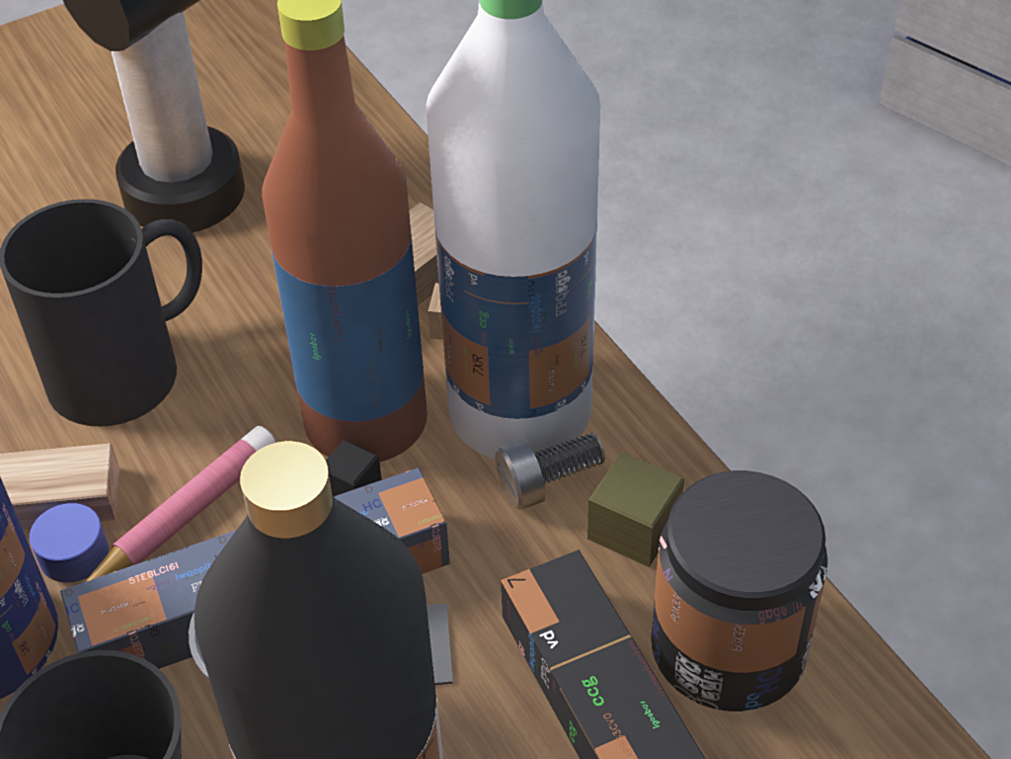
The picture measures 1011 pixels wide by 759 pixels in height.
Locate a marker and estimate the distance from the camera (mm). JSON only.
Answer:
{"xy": [183, 505], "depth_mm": 905}

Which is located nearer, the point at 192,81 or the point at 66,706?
the point at 66,706

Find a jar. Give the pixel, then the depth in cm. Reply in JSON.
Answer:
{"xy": [738, 590], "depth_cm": 75.0}

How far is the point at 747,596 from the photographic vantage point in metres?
0.749

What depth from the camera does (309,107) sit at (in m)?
0.772

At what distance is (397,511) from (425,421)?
0.338ft

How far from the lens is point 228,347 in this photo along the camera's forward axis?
1.010 m

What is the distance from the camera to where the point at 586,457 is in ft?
2.997

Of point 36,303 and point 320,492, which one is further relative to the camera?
point 36,303

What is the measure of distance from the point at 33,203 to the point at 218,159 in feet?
0.459

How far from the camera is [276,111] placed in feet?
3.829

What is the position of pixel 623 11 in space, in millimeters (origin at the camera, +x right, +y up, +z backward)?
(191, 596, -2566)

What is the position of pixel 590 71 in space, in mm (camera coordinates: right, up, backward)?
(133, 479, -2463)

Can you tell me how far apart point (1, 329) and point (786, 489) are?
0.530 meters

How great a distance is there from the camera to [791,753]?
0.812m

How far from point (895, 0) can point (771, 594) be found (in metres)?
2.021

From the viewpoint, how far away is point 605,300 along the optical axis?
2131 mm

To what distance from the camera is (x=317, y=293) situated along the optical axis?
83.7cm
